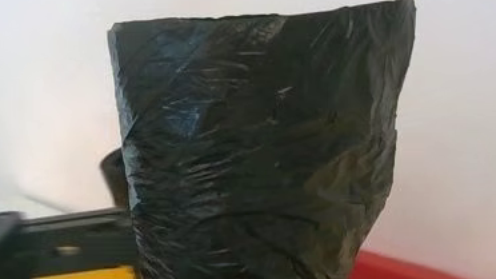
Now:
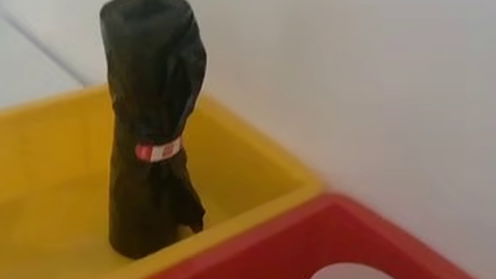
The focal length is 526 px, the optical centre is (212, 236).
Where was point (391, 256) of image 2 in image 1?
hidden
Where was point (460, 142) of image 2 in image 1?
hidden
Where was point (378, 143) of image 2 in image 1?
hidden
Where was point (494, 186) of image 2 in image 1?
hidden
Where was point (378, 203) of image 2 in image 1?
hidden
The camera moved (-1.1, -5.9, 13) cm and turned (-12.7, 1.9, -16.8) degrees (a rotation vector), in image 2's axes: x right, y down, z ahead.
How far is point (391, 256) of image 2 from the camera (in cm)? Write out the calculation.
Same point in image 1: hidden, so can't triangulate
Estimated depth ≈ 27.9 cm
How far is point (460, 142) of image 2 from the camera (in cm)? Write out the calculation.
Same point in image 1: hidden, so can't triangulate
Estimated depth ≈ 25.0 cm
